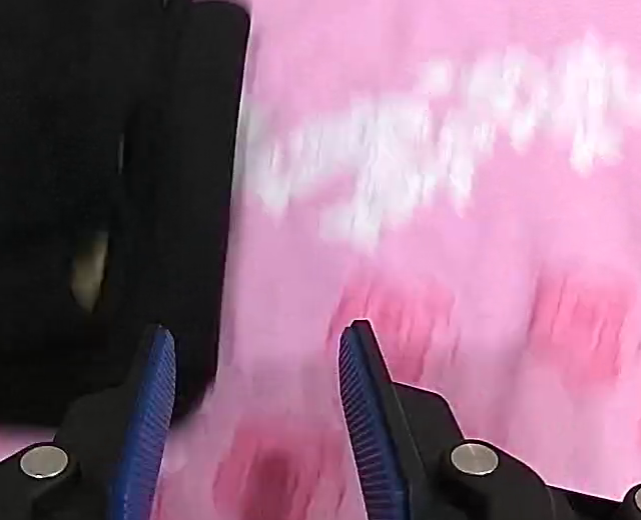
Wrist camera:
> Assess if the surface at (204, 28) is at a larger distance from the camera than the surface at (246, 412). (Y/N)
Y
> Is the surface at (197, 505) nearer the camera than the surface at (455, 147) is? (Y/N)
Y
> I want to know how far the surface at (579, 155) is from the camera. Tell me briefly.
About 201 millimeters from the camera.
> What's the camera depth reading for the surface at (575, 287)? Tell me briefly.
It's 175 millimeters away.
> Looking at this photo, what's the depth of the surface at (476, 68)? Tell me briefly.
It's about 231 millimeters away.
